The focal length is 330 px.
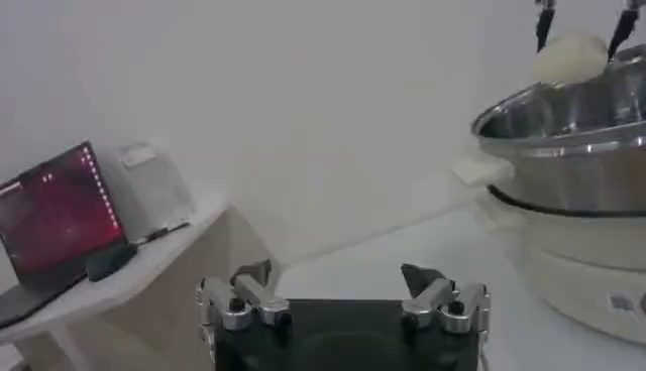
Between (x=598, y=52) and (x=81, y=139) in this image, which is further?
(x=81, y=139)

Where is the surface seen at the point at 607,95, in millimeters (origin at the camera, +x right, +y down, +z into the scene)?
(366, -116, 423)

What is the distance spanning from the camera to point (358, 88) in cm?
65.8

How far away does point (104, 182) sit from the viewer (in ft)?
2.514

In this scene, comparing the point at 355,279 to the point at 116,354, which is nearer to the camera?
the point at 355,279

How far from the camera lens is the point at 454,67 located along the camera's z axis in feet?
2.028

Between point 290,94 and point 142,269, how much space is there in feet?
1.376

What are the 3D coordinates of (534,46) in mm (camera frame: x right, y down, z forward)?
(379, -247, 586)

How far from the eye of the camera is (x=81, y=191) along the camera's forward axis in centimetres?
77.0

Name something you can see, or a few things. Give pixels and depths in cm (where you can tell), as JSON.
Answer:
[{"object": "bench", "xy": [394, 284], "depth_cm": 56.8}, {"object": "steamer", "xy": [565, 126]}, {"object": "baozi", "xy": [570, 55], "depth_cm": 35.9}]

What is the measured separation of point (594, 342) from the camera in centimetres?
33.7

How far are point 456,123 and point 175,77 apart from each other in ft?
1.932

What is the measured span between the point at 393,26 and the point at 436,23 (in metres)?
0.077

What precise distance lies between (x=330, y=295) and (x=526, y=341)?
333 millimetres

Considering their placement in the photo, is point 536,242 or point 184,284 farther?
point 184,284

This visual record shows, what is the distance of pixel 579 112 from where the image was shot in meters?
0.436

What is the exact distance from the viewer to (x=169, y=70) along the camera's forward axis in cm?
70.0

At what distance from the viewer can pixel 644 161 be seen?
0.235 meters
